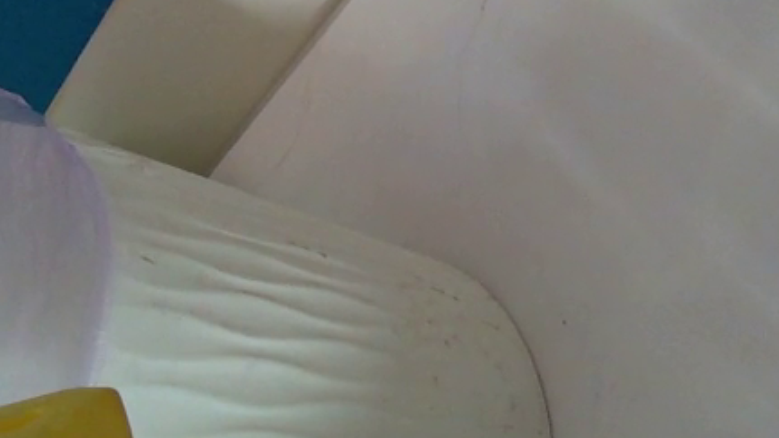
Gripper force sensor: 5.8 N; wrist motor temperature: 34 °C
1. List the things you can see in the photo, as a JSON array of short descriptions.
["white rounded piece with wavy ridges", "pale flat surface", "cream-coloured straight-edged piece", "pale purple rounded shape", "yellow object", "blue area"]
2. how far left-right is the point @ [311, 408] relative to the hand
51 millimetres left.
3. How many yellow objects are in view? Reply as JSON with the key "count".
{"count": 1}
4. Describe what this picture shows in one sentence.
A close view of a white, rounded piece with wavy ridges and small dark marks against a pale, scuffed surface, with a pale purple shape and a yellow object at the left edge and a patch of blue in the top left corner.
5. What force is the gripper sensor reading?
5.8 N
